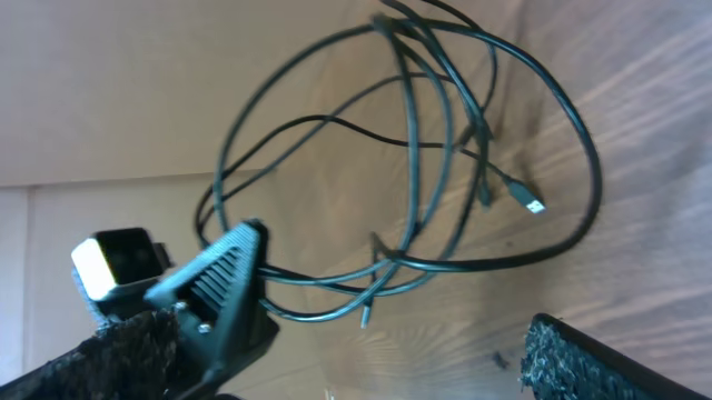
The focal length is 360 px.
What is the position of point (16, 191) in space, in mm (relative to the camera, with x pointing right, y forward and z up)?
(-844, 897, 16)

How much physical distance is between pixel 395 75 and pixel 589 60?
280mm

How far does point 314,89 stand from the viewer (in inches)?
31.70

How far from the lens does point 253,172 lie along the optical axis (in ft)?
3.78

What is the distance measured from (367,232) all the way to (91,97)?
0.57 m

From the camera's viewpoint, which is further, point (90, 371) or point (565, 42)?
point (565, 42)

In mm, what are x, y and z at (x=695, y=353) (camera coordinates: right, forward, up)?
(247, 259, -112)

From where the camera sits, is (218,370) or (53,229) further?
(53,229)

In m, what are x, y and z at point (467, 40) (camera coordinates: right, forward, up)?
(0.128, 0.401, 0.176)

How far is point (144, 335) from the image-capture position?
0.08 m

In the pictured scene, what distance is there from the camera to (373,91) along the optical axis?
1.932 feet

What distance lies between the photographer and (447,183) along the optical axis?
0.46m

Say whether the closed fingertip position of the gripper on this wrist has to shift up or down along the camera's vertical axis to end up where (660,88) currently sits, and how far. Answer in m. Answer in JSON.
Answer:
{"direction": "up", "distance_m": 0.113}

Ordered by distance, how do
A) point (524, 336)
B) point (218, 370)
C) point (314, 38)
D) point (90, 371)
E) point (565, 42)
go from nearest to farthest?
point (90, 371) → point (218, 370) → point (565, 42) → point (524, 336) → point (314, 38)

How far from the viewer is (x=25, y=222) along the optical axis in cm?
88.1

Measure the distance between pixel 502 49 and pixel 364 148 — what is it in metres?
0.32

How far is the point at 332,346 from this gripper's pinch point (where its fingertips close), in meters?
0.92

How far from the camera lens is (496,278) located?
16.29 inches

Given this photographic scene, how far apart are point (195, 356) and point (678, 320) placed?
33.6 centimetres

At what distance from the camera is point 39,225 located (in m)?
0.89

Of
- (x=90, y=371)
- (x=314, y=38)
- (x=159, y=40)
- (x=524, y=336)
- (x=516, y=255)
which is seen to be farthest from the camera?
(x=314, y=38)

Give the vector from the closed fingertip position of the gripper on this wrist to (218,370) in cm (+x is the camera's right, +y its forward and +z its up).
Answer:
(-7.6, 10.8, -6.3)

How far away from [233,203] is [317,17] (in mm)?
652

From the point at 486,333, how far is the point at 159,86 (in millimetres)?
702

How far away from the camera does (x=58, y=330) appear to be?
0.83 metres

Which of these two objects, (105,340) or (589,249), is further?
(589,249)

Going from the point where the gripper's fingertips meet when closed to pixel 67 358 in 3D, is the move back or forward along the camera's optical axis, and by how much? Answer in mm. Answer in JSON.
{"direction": "back", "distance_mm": 32}
